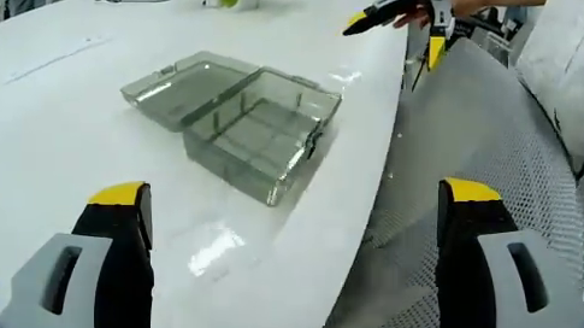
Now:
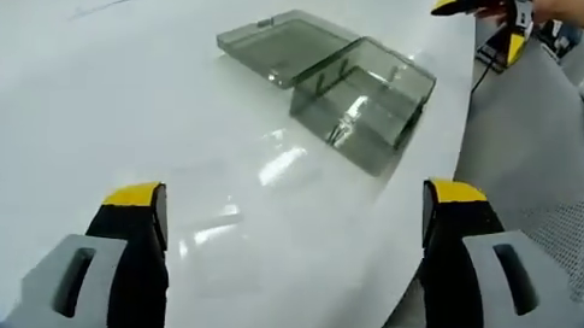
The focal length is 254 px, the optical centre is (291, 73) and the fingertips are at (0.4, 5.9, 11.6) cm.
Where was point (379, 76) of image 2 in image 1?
[287, 104]
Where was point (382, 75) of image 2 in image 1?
[289, 103]
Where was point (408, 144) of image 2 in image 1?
[317, 167]
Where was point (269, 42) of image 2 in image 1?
[174, 88]
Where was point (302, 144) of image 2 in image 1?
[200, 185]
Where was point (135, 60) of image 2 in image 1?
[57, 121]
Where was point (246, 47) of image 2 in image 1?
[150, 97]
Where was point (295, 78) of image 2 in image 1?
[182, 122]
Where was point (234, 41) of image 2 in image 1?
[138, 92]
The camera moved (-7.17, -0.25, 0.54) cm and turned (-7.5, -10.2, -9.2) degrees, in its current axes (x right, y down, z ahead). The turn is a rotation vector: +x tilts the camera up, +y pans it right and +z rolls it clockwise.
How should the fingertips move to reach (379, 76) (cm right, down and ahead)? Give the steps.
Same point in image 1: (287, 104)
Lens distortion: too large to triangulate
Estimated depth ≈ 34.2 cm
Right of the camera ≈ 12.3 cm
Down from the camera ≈ 0.5 cm
From the fingertips = (right, down, depth) − fingertips = (12.3, 0.5, 34.2) − (0.4, 5.9, 11.6) = (11.9, -5.4, 22.6) cm
Is that point where the fingertips would close? no
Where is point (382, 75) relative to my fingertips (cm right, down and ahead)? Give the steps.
Same point in image 1: (289, 103)
Lens distortion: too large to triangulate
Estimated depth ≈ 33.9 cm
Right of the camera ≈ 12.6 cm
Down from the camera ≈ 0.3 cm
From the fingertips = (right, down, depth) − fingertips = (12.6, 0.3, 33.9) − (0.4, 5.9, 11.6) = (12.2, -5.6, 22.3) cm
Is that point where the fingertips would close? no
